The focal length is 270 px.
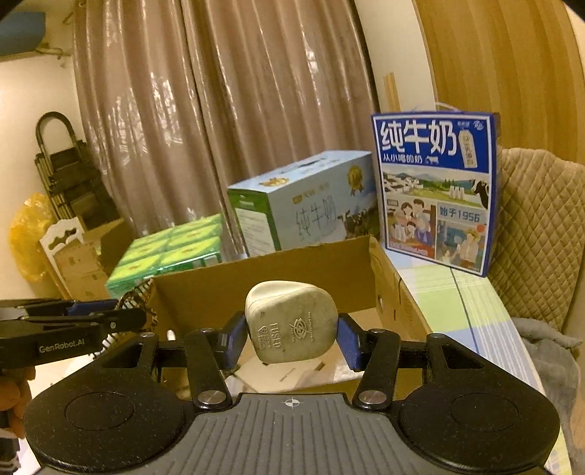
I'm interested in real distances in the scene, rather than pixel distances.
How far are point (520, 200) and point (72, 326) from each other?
70.4 cm

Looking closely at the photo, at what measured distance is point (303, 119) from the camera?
48.95 inches

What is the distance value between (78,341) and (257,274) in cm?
26.9

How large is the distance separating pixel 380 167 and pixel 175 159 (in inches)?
52.64

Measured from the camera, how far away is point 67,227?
1.175 metres

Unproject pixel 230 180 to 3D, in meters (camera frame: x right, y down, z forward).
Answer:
(-0.324, -0.384, 1.388)

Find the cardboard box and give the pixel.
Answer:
(278, 274)

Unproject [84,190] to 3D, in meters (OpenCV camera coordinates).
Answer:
(-1.475, -0.447, 1.497)

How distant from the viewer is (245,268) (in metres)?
0.374

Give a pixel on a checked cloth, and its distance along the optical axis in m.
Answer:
(475, 310), 0.348 m

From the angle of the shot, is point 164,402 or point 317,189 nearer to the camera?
point 164,402

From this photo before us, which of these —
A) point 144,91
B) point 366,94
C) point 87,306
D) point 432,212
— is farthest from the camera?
point 144,91

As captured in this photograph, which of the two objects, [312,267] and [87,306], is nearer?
[87,306]

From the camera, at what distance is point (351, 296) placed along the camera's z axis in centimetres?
40.5

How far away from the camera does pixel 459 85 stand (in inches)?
15.50

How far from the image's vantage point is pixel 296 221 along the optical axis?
42.6 cm

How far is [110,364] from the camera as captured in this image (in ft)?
0.216

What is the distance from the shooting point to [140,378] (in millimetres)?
59

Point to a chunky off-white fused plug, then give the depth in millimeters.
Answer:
[292,318], 123 millimeters

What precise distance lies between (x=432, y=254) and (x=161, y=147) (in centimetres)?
155.3
